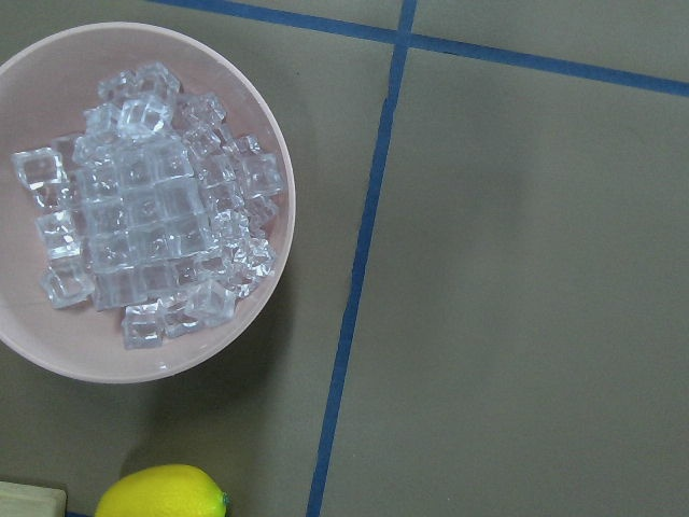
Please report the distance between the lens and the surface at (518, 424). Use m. 0.370 meters, roughly.
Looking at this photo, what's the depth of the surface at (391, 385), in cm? Roughly 37.2 centimeters from the viewpoint.
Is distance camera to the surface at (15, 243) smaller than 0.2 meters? no
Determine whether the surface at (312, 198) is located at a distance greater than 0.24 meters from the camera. yes
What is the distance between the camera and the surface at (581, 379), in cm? Roughly 36.9 centimeters.
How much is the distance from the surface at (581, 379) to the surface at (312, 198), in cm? 24.1 centimeters
